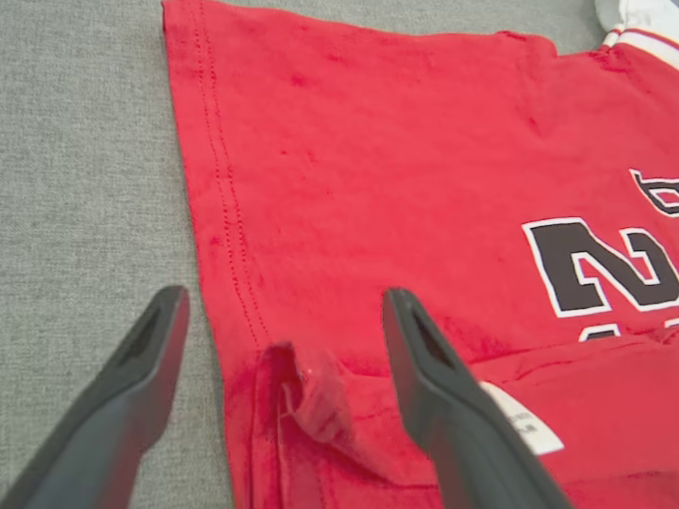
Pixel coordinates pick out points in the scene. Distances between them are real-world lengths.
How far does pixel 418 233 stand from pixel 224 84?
0.335 ft

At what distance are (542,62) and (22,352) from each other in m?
0.282

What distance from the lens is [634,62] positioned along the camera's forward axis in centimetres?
31.2

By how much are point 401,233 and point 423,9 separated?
16.3cm

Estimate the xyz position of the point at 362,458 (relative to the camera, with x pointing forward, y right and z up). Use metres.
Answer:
(0.145, 0.007, -0.061)

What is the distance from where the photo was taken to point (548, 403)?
182 millimetres

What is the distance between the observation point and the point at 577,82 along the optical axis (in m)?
0.289

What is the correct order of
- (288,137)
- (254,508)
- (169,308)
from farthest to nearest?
(288,137) > (254,508) > (169,308)

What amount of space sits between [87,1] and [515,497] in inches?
9.65

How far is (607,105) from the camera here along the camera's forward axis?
29.2cm

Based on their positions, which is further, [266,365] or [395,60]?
[395,60]

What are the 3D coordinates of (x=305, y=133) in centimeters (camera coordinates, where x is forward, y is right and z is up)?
(20.8, -1.5, 5.1)

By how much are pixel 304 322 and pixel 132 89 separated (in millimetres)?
119

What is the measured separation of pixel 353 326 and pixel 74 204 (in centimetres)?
10.8

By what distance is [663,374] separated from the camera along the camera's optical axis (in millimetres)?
207

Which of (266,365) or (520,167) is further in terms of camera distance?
(520,167)

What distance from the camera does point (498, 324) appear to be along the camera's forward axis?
0.200 m

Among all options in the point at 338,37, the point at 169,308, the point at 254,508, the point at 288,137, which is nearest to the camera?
the point at 169,308

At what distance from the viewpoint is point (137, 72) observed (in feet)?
0.645

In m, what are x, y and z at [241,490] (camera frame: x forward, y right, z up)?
(0.139, -0.029, -0.071)

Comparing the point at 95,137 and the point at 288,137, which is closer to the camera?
the point at 95,137

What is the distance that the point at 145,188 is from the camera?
173 millimetres

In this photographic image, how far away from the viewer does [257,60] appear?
0.707ft
